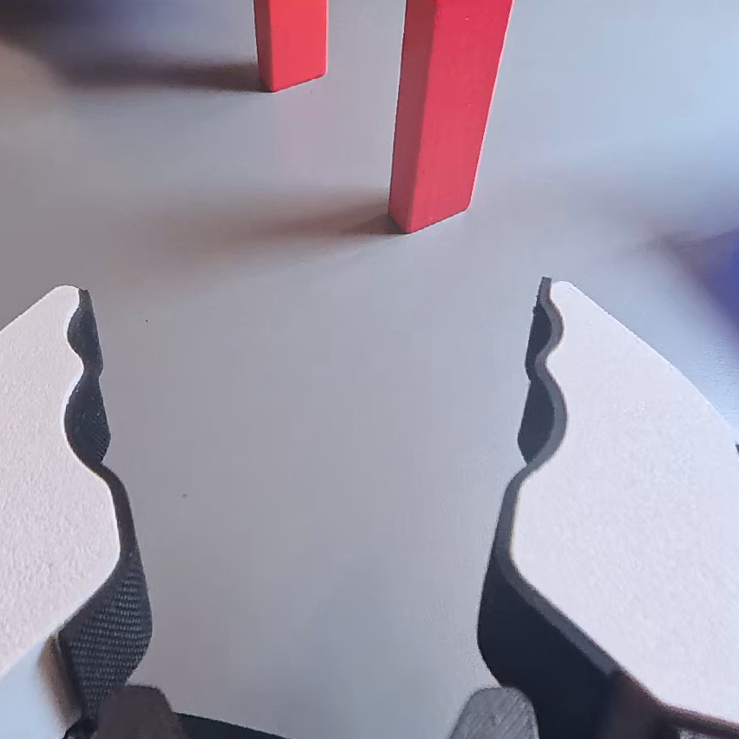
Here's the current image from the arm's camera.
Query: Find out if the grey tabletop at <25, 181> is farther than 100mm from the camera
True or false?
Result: True
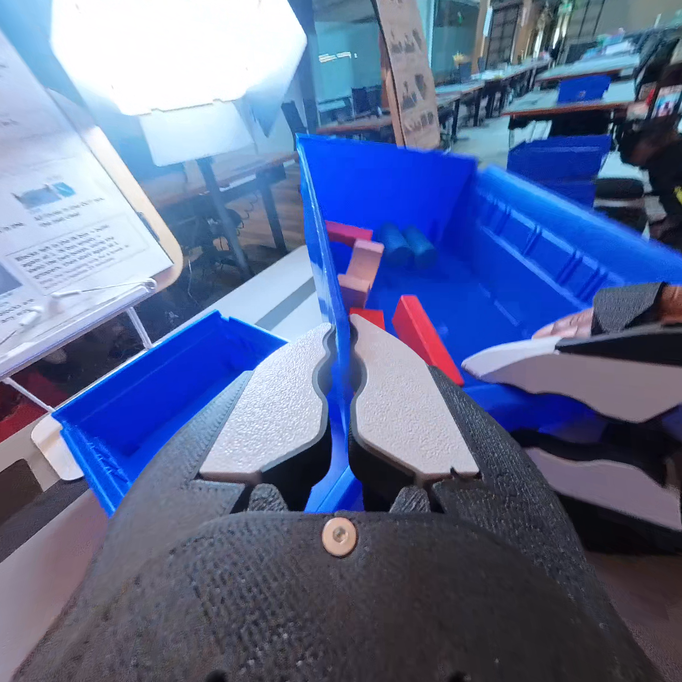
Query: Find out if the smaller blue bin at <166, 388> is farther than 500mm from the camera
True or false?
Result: False
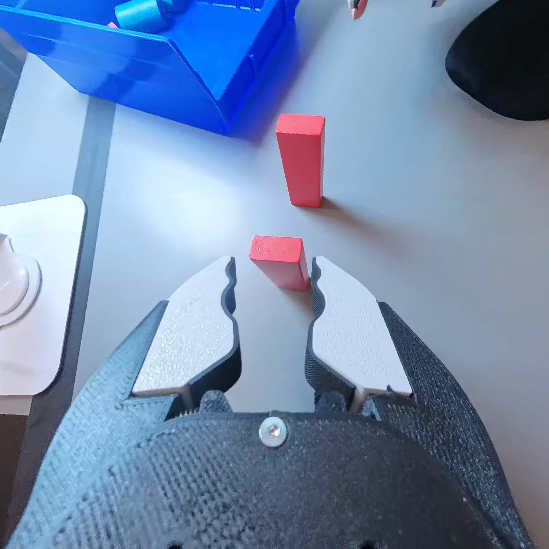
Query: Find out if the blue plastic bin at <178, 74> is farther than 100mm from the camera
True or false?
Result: True
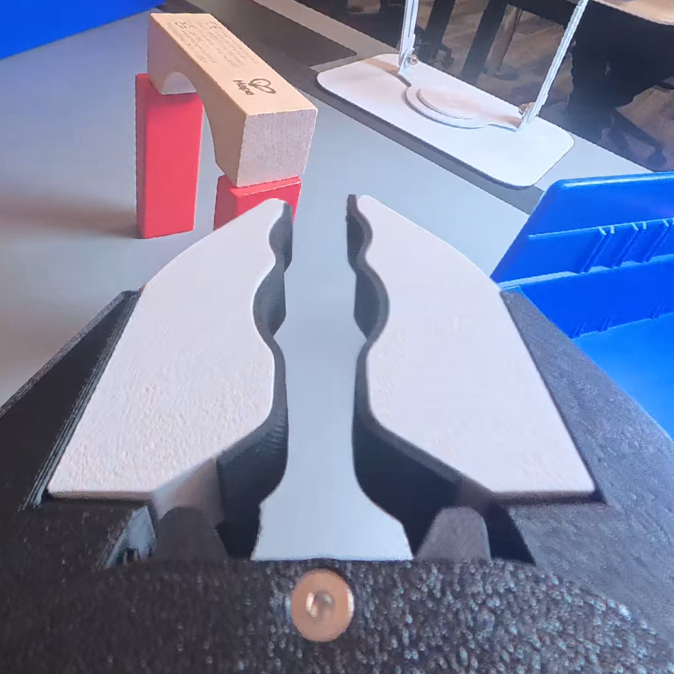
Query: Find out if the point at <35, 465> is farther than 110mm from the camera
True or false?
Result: False
